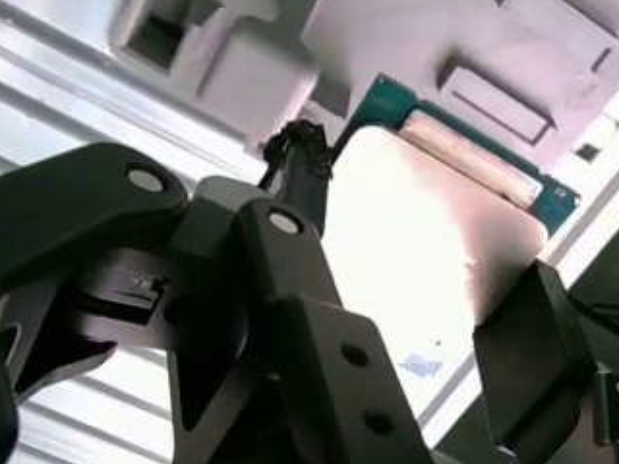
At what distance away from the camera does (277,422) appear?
92 millimetres

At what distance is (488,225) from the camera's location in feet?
0.471

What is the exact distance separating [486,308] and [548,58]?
23.3 cm

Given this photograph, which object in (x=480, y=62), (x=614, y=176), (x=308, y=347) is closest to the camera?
(x=308, y=347)

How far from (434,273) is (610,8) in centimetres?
24.7

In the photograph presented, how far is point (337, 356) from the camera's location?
0.283ft

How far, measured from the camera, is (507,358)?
0.143 meters

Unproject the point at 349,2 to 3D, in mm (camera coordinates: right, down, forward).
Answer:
(18, -104, 354)

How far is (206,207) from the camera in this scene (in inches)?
4.68

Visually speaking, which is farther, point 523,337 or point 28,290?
point 523,337

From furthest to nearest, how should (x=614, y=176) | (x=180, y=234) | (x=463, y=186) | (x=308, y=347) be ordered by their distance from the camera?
(x=614, y=176) → (x=463, y=186) → (x=180, y=234) → (x=308, y=347)

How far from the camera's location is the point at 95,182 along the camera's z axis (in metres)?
0.103

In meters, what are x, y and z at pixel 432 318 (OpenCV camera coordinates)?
(0.025, 0.018, 0.154)

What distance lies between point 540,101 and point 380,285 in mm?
243

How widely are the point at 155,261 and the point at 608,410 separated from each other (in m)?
0.069

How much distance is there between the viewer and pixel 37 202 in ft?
0.312

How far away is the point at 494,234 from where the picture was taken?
14.4cm

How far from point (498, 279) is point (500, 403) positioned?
2.5 centimetres

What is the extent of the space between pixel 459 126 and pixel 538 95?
0.238 metres

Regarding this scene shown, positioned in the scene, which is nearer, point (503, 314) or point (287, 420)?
point (287, 420)

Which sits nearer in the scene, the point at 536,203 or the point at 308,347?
the point at 308,347

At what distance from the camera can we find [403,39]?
0.359 m

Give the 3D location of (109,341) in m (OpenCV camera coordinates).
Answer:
(-0.028, 0.015, 0.108)
